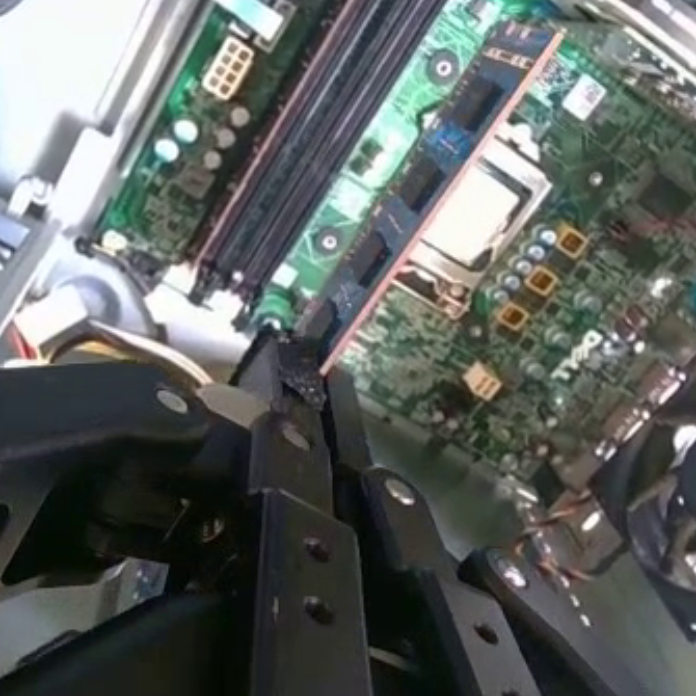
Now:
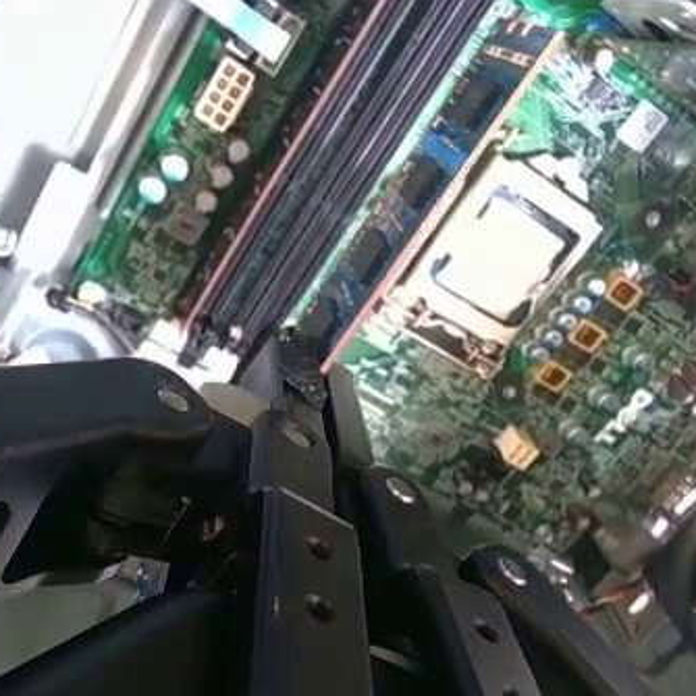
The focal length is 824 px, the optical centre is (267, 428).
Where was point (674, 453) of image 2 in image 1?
[622, 389]
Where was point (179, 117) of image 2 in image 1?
[190, 88]
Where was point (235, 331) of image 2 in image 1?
[237, 275]
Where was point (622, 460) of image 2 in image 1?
[576, 395]
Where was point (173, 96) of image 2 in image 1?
[184, 70]
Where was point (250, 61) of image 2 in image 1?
[250, 40]
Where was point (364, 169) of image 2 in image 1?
[346, 133]
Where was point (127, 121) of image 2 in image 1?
[145, 92]
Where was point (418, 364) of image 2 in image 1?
[396, 306]
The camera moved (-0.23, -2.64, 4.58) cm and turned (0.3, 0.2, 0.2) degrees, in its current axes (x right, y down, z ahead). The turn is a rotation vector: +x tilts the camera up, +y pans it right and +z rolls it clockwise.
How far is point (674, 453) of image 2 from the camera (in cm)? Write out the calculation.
In image 1: (622, 389)
Lens distortion: small
With the camera's turn undone = (622, 389) rotated by (-0.3, -0.2, -0.2) degrees = (618, 392)
Disparity in y = 392 - 453 = -61 px
Pixels from centre = 392 - 428 = -36 px
Depth = (focal length × move down - pixels from centre × move ahead) / disparity = (824 × (-2.64) - (-36) × 4.58) / (-61) = (-2175.36 - (-164.88)) / (-61) = -2010.48 / (-61) = 33.0 cm
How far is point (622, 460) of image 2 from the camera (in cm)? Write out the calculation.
In image 1: (576, 395)
Lens distortion: small
With the camera's turn undone = (576, 395) rotated by (-0.3, -0.2, -0.2) degrees = (573, 398)
Disparity in y = 398 - 460 = -62 px
Pixels from centre = 398 - 428 = -30 px
Depth = (focal length × move down - pixels from centre × move ahead) / disparity = (824 × (-2.64) - (-30) × 4.58) / (-62) = (-2175.36 - (-137.4)) / (-62) = -2037.96 / (-62) = 32.9 cm
